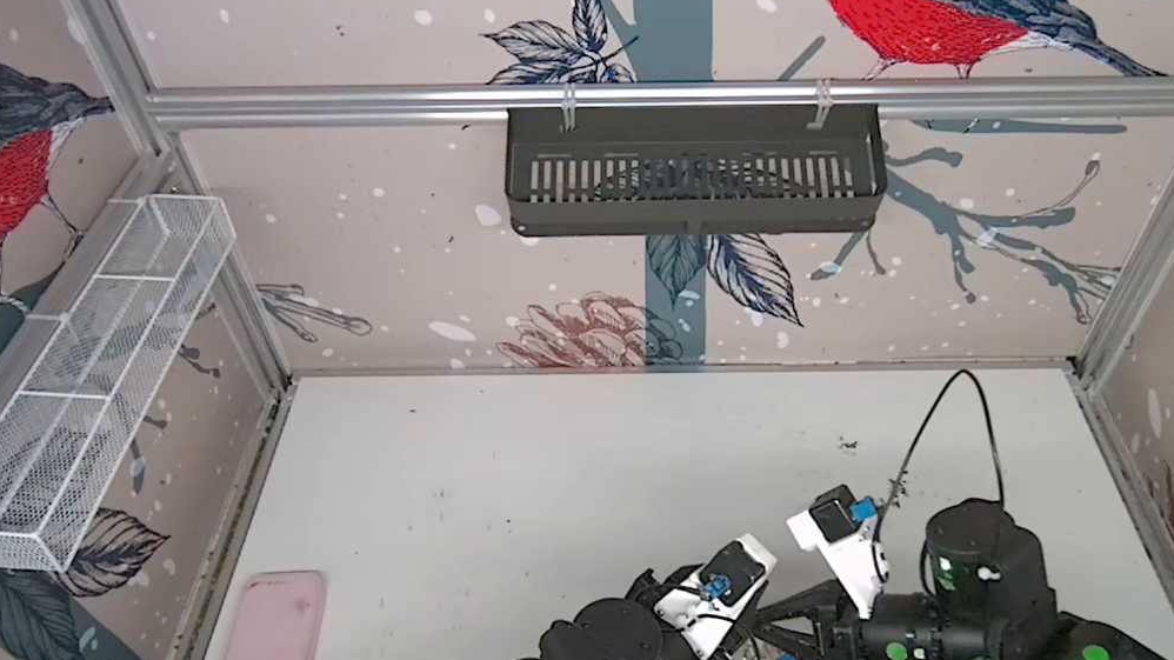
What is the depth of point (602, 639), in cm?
52.4
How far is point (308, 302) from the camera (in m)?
1.213
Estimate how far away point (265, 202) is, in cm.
109.7
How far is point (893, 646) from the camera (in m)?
0.620
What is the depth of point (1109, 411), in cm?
125.3
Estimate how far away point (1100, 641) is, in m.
0.549
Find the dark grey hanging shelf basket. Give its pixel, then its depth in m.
(571, 172), 0.973 m
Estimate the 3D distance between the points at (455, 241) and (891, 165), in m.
0.569
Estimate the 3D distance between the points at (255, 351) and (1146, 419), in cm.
124.0
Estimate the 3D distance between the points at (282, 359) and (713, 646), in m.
0.936
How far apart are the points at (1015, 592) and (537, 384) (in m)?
0.854
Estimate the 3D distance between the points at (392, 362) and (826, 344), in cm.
65.7
